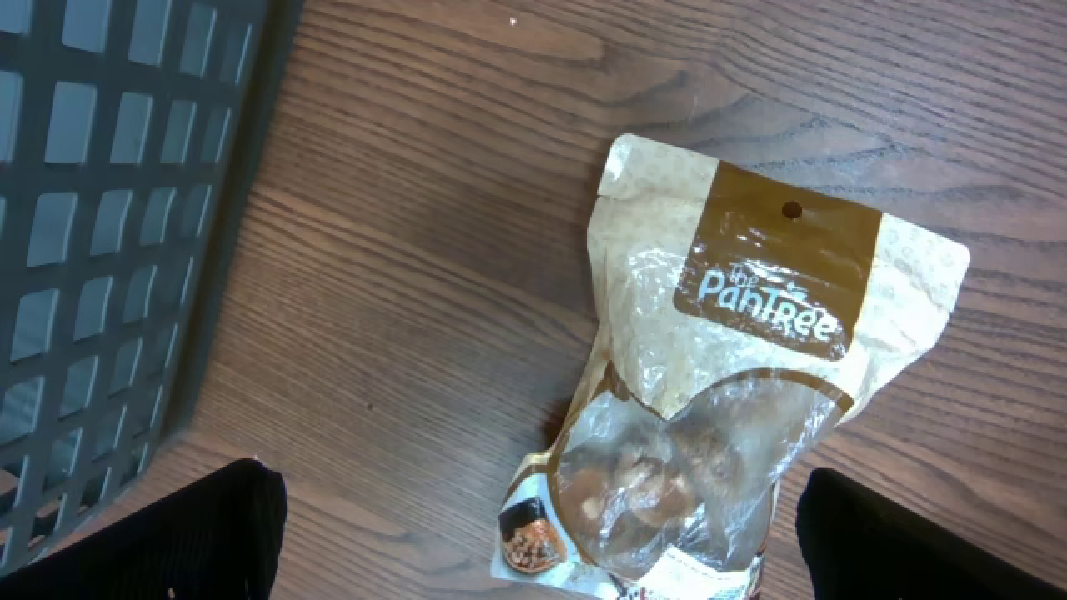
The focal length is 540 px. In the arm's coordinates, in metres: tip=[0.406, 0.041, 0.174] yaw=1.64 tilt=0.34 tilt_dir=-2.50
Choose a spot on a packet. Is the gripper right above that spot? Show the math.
Packet: at (776, 292)
Spot straight below the gripper: (597, 316)
Gap right in the image ≈ 0.070 m
Gap up in the image ≈ 0.017 m
Image right, in the arm's axes = (cos(yaw), sin(yaw)) = (cos(1.64), sin(1.64)) = (-0.069, 0.998)
Image up, in the arm's axes = (-sin(yaw), cos(yaw)) = (-0.998, -0.069)
Move = gap right · image right + gap up · image up = 0.070 · (-0.069, 0.998) + 0.017 · (-0.998, -0.069) = (-0.022, 0.069) m
New position = tip + move = (0.406, 0.041) + (-0.022, 0.069) = (0.384, 0.110) m
Distance to move = √((-0.022)² + 0.069²) = 0.072 m
Lined up (within 0.02 m)? 0.072 ≥ 0.02, so no
